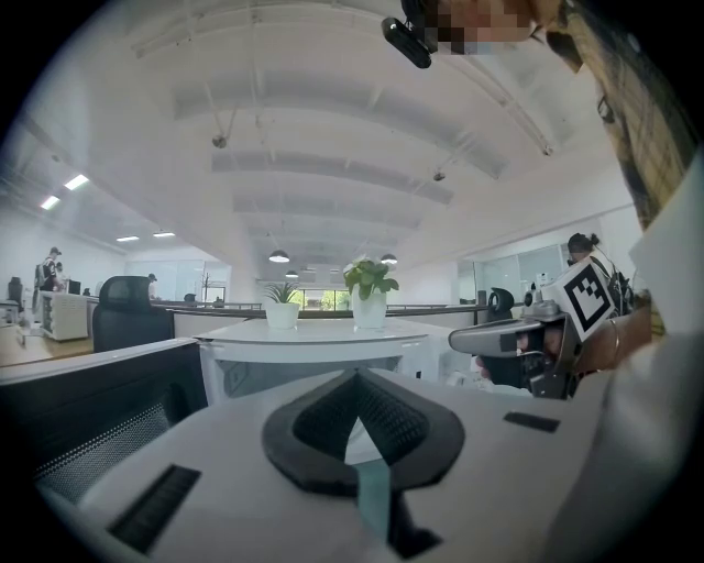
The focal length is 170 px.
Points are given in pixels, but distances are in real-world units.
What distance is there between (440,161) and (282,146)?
295.0cm

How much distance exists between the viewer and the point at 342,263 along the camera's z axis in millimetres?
6298

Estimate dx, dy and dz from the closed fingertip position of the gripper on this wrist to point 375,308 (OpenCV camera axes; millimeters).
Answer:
(33, -7, 197)

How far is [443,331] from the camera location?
272mm

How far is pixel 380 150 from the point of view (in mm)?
2504

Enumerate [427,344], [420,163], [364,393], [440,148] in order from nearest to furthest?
[364,393]
[427,344]
[440,148]
[420,163]

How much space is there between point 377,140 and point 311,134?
1110 mm

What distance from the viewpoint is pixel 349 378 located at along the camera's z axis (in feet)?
0.312

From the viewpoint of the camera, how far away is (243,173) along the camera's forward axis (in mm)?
2697

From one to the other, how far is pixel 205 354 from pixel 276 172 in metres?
3.849

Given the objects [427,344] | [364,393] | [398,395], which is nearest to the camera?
[398,395]

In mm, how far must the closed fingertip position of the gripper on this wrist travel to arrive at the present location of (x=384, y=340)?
135

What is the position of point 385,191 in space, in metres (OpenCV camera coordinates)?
(0.746, -2.172, 3.595)

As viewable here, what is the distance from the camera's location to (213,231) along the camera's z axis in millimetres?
3395

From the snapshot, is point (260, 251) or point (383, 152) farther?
point (260, 251)

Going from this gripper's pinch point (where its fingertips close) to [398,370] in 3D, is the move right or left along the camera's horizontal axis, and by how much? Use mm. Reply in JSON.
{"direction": "right", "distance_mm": 67}

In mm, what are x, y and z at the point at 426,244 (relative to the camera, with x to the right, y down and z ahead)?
(2238, -1213, 4840)

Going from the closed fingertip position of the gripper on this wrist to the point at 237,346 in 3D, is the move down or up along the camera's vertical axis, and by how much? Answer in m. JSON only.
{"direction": "down", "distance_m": 0.030}

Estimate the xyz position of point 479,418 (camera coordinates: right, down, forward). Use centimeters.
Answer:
(4.6, 5.0, 4.2)

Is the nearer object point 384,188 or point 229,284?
point 384,188

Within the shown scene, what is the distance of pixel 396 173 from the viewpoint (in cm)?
304.5

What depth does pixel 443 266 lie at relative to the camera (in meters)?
4.590

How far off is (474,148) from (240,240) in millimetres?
6288

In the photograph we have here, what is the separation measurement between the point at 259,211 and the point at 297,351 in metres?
4.769

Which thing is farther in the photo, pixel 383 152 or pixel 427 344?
pixel 383 152

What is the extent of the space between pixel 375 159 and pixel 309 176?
1.392 meters

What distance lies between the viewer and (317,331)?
278mm
